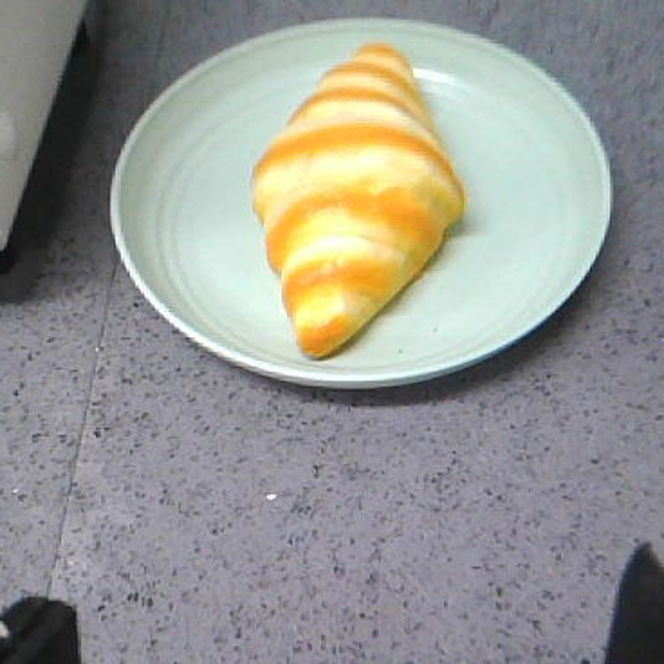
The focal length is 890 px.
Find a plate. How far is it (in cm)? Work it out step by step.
Pixel: (529, 157)
Edge pixels: (110, 202), (608, 202)
Apparent size = 608 - 110 = 498 px
Actual size: about 19.3 cm
Depth = focal length * actual size / apparent size = 890 * 19.3 / 498 = 34.5 cm
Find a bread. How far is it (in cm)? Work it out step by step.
Pixel: (356, 181)
Edge pixels: (266, 234), (449, 156)
Apparent size = sqrt((449 - 266)^2 + (234 - 156)^2) = 199 px
Actual size: about 7.5 cm
Depth = focal length * actual size / apparent size = 890 * 7.5 / 199 = 33.5 cm
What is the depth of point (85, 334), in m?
0.35
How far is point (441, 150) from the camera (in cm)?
34.1
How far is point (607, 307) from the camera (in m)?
0.35
